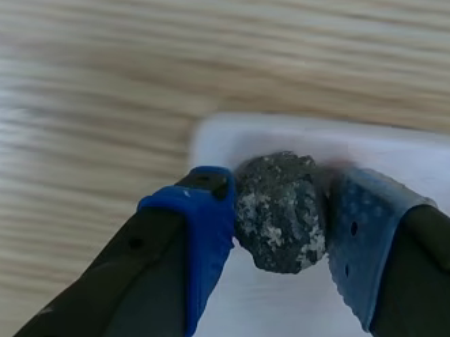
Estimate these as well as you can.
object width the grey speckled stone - 2.2 centimetres
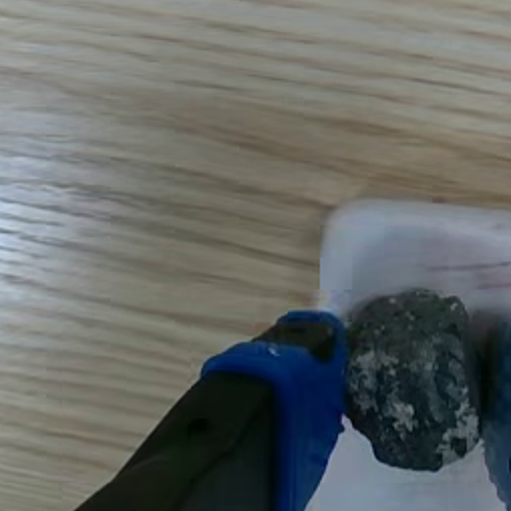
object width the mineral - 2.1 centimetres
